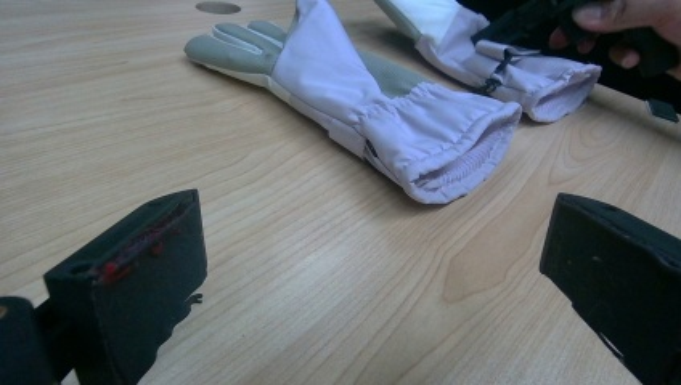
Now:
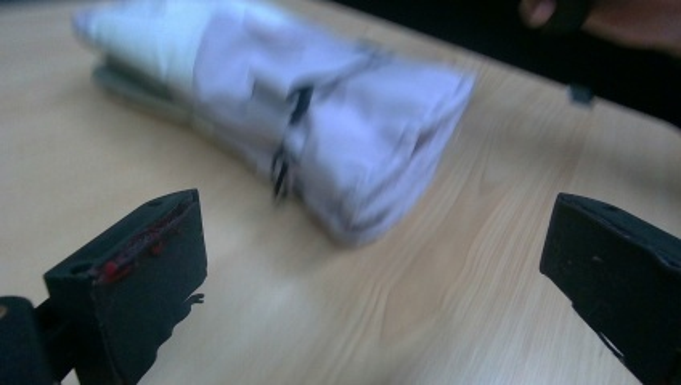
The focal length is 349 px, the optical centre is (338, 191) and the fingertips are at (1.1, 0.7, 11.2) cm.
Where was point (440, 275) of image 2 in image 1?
[506, 250]
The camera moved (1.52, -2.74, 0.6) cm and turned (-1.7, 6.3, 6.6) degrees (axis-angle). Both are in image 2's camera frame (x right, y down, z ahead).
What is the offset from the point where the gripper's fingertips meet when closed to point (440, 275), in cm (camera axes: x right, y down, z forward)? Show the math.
Match in image 1: (506, 250)
Lens distortion: small
Corrected for the turn = (506, 250) rotated by (1.7, -6.3, -6.6) degrees = (465, 220)
Parallax in y = 220 - 275 = -55 px
Pixels from centre = 220 - 191 = 29 px
Depth = (focal length * move down - pixels from centre * move ahead) / parallax = (349 * (-2.74) - 29 * 0.6) / (-55) = (-956.26 - 17.4) / (-55) = -973.66 / (-55) = 17.7 cm
Right of the camera = (x - centre x) * depth / focal length = (440 - 338) * 17.7 / 349 = 5.2 cm
Down from the camera = (y - centre y) * depth / focal length = (275 - 191) * 17.7 / 349 = 4.3 cm
Offset = (right, down, depth) - fingertips = (5.2, 4.3, 17.7) - (1.1, 0.7, 11.2) = (4.1, 3.6, 6.5) cm
Between the fingers? no
